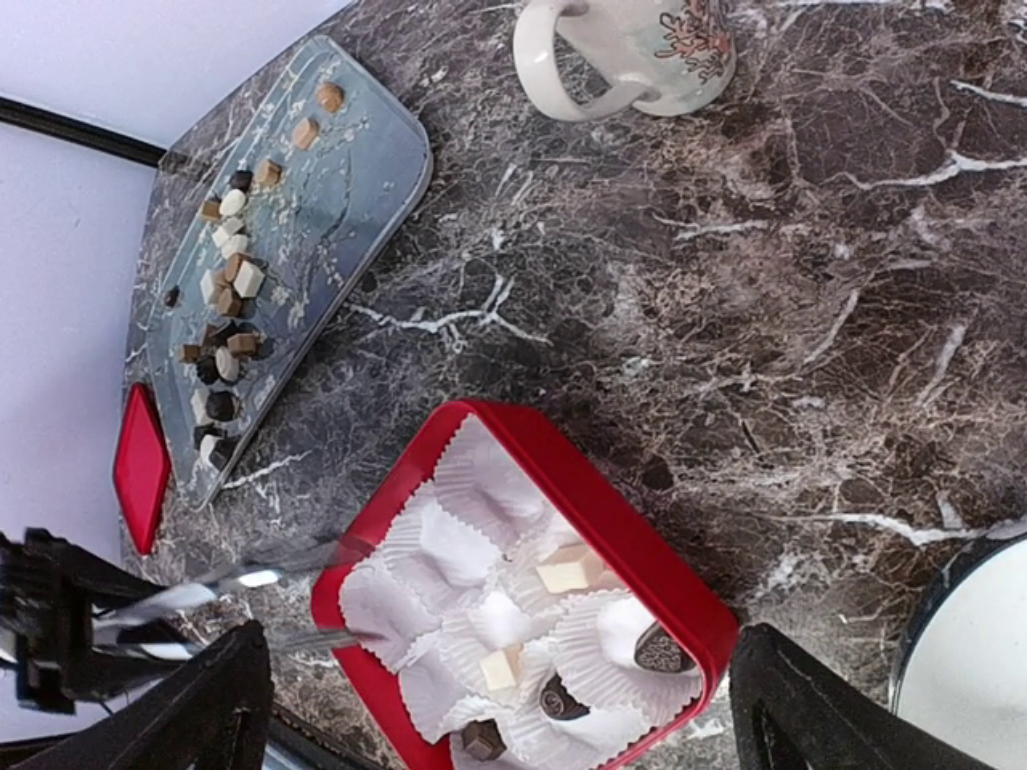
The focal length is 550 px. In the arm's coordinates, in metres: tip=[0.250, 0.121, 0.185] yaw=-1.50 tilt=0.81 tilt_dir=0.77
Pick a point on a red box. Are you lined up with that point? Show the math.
Red box: pixel (690, 610)
Where the gripper would land if lowered straight down: (711, 539)
Offset right in the picture ≈ 0.000 m
Offset up in the picture ≈ -0.025 m
Picture right, in the arm's axes = (cos(yaw), sin(yaw)) = (cos(-1.50), sin(-1.50)) = (0.071, -0.997)
Picture up, in the arm's axes = (-sin(yaw), cos(yaw)) = (0.997, 0.071)
Move = offset right × picture right + offset up × picture up = 0.000 × (0.071, -0.997) + (-0.025) × (0.997, 0.071) = (-0.025, -0.002) m
Target = tip + move = (0.250, 0.121) + (-0.025, -0.002) = (0.225, 0.119) m
Length of the move = √((-0.025)² + (-0.002)²) = 0.025 m
Lined up (within 0.02 m)? 0.025 ≥ 0.02, so no
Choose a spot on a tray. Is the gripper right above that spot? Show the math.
Tray: pixel (318, 225)
Where the gripper would land if lowered straight down: (711, 539)
Offset right in the picture ≈ -0.296 m
Offset up in the picture ≈ 0.232 m
Picture right, in the arm's axes = (cos(yaw), sin(yaw)) = (cos(-1.50), sin(-1.50)) = (0.071, -0.997)
Picture up, in the arm's axes = (-sin(yaw), cos(yaw)) = (0.997, 0.071)
Move = offset right × picture right + offset up × picture up = -0.296 × (0.071, -0.997) + 0.232 × (0.997, 0.071) = (0.210, 0.312) m
Target = tip + move = (0.250, 0.121) + (0.210, 0.312) = (0.460, 0.433) m
Length of the move = √(0.210² + 0.312²) = 0.376 m
Lined up (within 0.02 m)? 0.376 ≥ 0.02, so no
